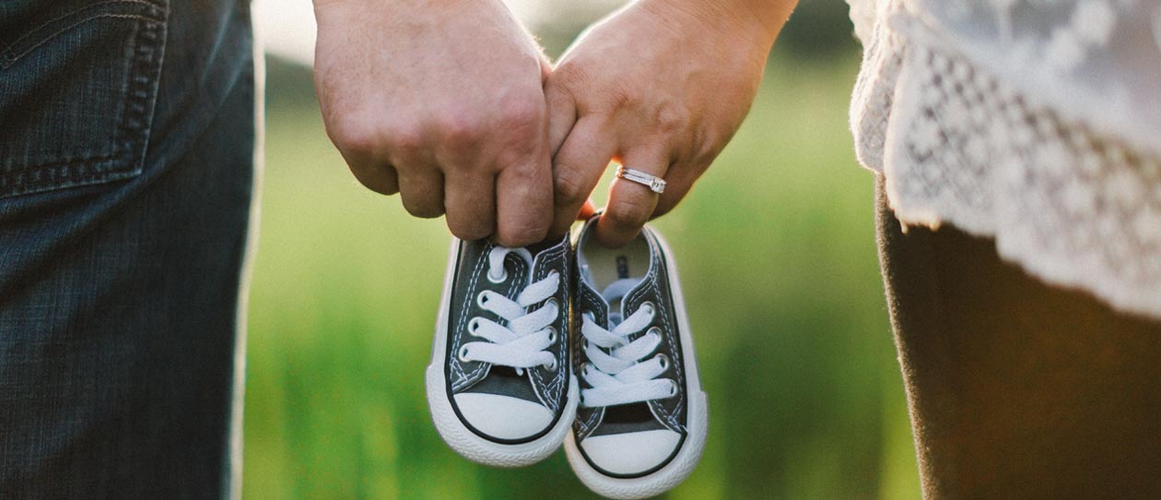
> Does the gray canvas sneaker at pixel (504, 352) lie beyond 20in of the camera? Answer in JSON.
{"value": false}
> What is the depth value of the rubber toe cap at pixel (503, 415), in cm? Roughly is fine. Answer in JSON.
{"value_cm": 39}
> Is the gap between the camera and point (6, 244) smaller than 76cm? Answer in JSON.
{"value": true}
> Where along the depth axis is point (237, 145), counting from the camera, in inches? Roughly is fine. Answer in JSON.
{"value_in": 18}
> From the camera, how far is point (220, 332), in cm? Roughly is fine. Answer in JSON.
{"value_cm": 45}
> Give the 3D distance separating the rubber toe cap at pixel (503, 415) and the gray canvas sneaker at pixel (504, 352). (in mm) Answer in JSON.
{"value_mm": 30}
